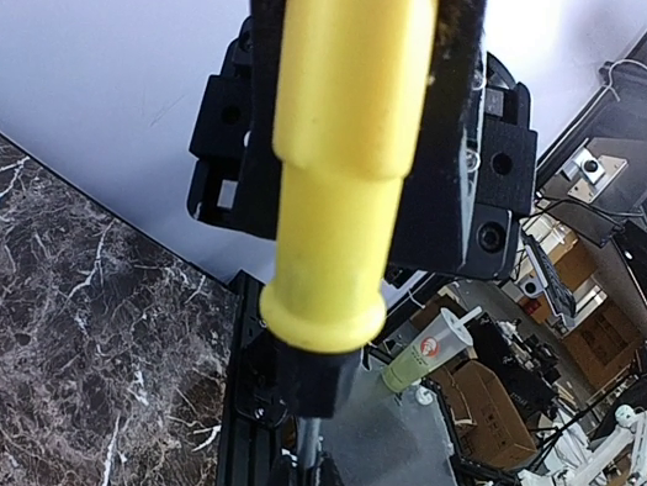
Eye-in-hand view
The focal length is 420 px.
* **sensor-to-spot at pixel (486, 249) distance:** 0.107 m.
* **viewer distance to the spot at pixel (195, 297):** 0.594 m.
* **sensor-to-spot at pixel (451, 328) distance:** 0.727 m.
